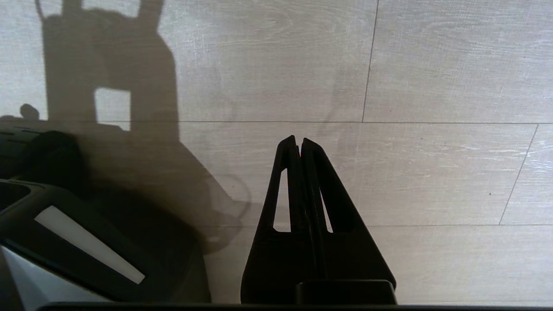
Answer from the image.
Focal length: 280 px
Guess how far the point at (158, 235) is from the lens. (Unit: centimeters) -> 44.1 cm
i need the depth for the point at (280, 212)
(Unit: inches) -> 19.2 in
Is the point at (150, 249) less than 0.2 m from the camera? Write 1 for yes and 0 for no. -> 0
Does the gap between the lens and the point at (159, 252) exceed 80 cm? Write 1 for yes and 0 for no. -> 0
